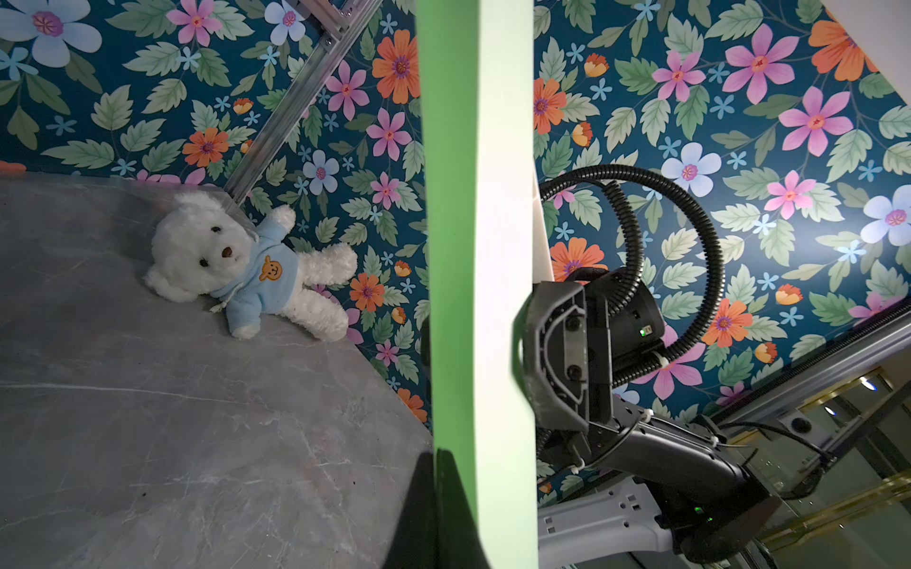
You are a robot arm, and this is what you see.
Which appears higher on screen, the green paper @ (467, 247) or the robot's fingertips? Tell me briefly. In the image, the green paper @ (467, 247) appears higher than the robot's fingertips.
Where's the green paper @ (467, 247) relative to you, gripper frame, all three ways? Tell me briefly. Roughly 0.2 in to the right, 2.4 in up and 0.4 in forward.
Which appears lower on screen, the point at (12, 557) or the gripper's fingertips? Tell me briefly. In the 2D image, the point at (12, 557) appears lower than the gripper's fingertips.
